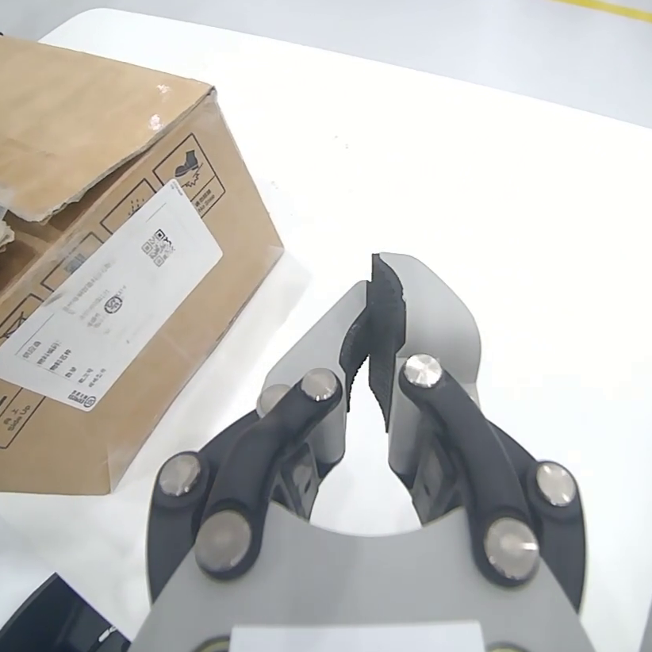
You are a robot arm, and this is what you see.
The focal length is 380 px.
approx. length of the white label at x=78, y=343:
5.0 in
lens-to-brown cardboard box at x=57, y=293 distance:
7.1 in
